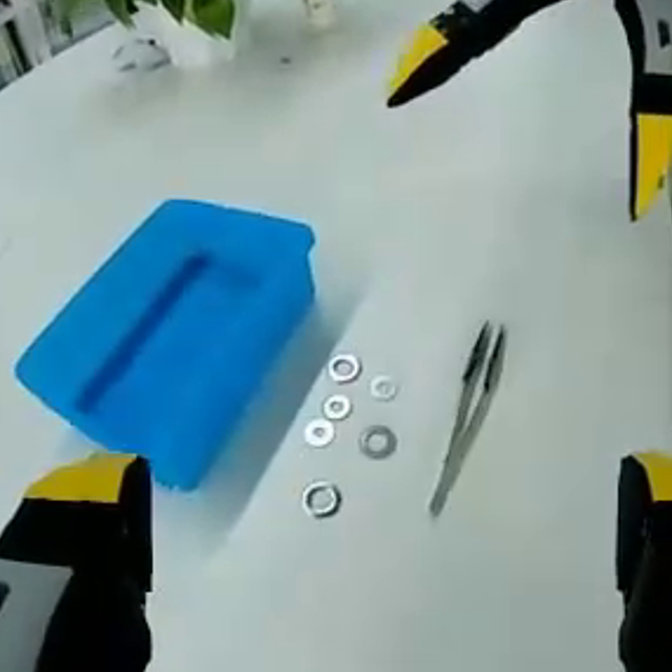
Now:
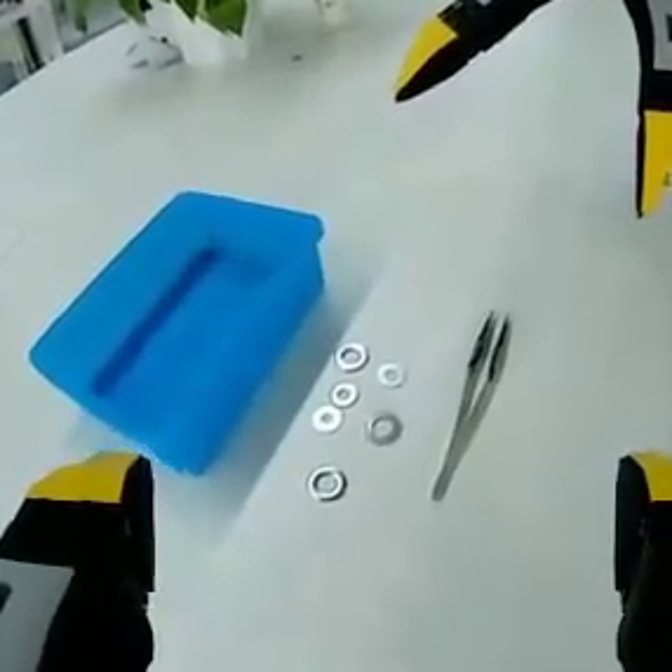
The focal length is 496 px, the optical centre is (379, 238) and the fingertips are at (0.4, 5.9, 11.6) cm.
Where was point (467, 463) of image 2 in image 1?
[464, 477]
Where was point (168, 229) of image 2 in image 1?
[154, 236]
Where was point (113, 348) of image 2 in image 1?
[101, 361]
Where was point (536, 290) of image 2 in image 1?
[529, 297]
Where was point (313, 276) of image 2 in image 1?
[304, 285]
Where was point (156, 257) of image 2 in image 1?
[143, 265]
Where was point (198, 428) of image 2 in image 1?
[189, 441]
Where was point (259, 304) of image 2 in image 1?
[250, 314]
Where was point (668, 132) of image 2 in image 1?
[661, 135]
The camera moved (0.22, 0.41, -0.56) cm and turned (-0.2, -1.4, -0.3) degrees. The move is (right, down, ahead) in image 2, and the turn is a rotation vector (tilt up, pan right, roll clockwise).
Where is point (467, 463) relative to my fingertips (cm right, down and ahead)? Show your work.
In image 1: (464, 477)
Lens distortion: too large to triangulate
Depth by eye: about 22.8 cm
Right of the camera: about 4.4 cm
Down from the camera: about 11.3 cm
Offset = (right, down, depth) - fingertips = (4.4, 11.3, 22.8) - (0.4, 5.9, 11.6) = (4.0, 5.4, 11.2) cm
Between the fingers? no
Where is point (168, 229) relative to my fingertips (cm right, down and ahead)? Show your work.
In image 1: (154, 236)
Lens distortion: too large to triangulate
Depth by eye: about 32.7 cm
Right of the camera: about -14.9 cm
Down from the camera: about -0.6 cm
Offset = (right, down, depth) - fingertips = (-14.9, -0.6, 32.7) - (0.4, 5.9, 11.6) = (-15.3, -6.5, 21.1) cm
Between the fingers? no
